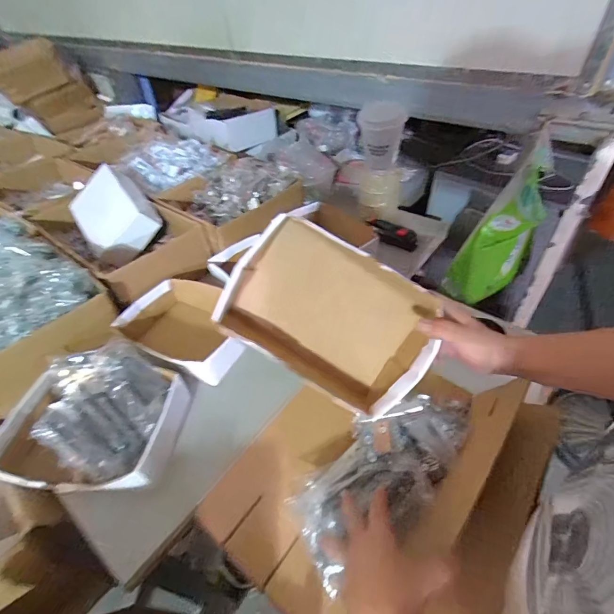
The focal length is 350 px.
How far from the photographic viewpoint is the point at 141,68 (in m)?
1.290

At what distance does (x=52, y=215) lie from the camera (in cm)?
101.3

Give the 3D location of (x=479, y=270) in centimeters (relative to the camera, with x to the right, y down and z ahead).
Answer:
(43.5, -9.2, 88.9)

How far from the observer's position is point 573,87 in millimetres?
683

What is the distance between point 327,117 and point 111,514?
1296mm

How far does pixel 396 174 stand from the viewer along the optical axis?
0.985 m

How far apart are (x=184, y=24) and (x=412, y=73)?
968 millimetres

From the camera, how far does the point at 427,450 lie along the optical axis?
53.6cm

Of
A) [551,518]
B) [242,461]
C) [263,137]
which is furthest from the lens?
[263,137]

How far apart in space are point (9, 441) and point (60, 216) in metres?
0.723

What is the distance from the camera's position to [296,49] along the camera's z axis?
3.761 ft

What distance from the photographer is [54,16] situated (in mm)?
1443

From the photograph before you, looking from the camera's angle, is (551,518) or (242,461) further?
(242,461)

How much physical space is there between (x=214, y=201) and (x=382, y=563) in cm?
85.3

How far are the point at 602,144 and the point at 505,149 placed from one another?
0.347m

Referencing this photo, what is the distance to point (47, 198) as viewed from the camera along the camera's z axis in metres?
1.058

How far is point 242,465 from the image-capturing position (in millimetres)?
538

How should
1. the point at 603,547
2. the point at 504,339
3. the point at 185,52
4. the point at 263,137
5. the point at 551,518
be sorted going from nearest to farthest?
the point at 603,547 → the point at 551,518 → the point at 504,339 → the point at 185,52 → the point at 263,137

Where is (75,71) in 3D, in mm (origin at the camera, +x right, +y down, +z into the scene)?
(-974, -989, 1481)

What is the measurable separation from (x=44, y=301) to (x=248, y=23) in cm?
107.8

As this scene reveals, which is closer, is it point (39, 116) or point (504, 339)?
point (504, 339)

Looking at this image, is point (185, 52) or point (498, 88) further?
point (185, 52)

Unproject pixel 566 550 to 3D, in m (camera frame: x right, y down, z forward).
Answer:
(0.192, 0.180, 0.261)
